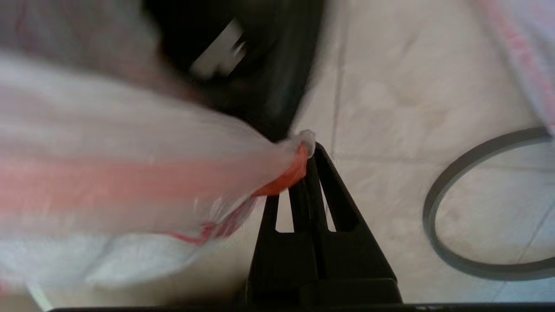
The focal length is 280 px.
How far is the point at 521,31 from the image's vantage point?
10.05 inches

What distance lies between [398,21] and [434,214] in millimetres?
278

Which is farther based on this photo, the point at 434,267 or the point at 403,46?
the point at 434,267

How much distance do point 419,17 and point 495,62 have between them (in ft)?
0.337

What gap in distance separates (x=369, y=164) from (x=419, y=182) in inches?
3.11

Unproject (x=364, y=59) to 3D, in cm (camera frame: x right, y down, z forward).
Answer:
(10.0, -11.6, 32.7)

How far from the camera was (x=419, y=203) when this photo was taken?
419mm

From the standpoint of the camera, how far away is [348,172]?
1.341 feet

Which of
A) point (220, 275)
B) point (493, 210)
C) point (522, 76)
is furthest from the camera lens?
point (220, 275)

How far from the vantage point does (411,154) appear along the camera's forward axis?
38.0 cm

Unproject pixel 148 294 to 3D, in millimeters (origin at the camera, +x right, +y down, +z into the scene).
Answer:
(-283, 296, 603)

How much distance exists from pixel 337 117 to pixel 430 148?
0.434 ft

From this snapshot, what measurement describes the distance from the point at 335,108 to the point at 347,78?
40 mm

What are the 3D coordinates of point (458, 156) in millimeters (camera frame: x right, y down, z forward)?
(241, -3, 373)

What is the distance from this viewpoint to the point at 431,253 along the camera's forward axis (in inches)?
18.35

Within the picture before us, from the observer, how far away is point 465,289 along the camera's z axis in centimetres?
48.9

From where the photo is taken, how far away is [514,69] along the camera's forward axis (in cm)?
29.5

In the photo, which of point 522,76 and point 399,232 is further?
point 399,232

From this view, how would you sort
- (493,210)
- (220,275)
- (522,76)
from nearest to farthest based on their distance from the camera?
(522,76), (493,210), (220,275)

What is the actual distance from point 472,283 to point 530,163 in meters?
0.240

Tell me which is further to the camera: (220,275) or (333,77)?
(220,275)

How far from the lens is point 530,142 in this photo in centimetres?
34.5

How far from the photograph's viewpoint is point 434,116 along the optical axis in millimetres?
350
